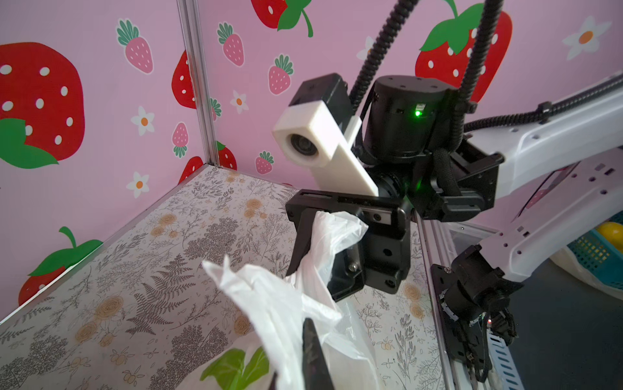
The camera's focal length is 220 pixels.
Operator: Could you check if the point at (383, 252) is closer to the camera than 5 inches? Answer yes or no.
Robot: No.
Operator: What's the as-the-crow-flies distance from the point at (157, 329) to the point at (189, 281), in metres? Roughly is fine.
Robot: The distance is about 0.09 metres.
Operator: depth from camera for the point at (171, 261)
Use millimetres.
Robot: Around 471 millimetres.
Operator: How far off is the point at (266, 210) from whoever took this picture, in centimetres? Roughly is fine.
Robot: I'd estimate 62 centimetres.
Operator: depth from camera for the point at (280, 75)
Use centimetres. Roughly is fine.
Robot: 59 centimetres or so.
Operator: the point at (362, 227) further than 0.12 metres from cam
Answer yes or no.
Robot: Yes.
